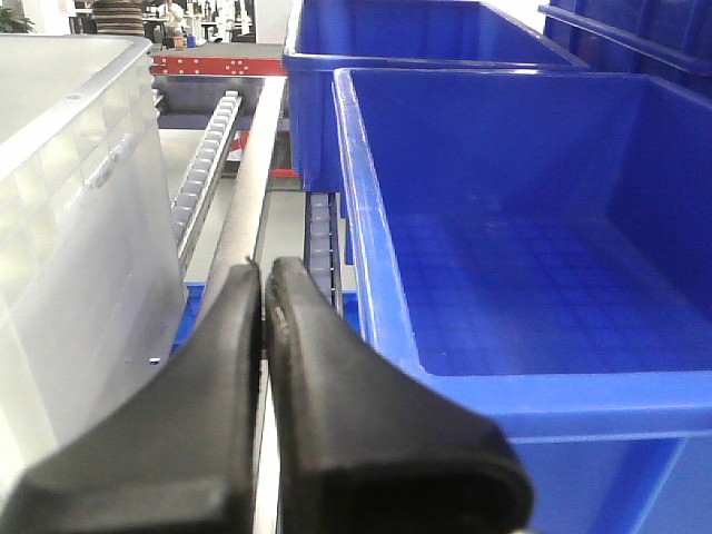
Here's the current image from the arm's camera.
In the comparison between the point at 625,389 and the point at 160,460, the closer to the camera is the point at 160,460.
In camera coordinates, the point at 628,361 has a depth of 17.3in.
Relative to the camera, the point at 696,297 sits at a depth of 19.6in.
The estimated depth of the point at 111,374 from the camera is 12.8in.
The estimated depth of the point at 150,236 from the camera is 15.7in.
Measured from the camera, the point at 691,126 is 20.6in away.
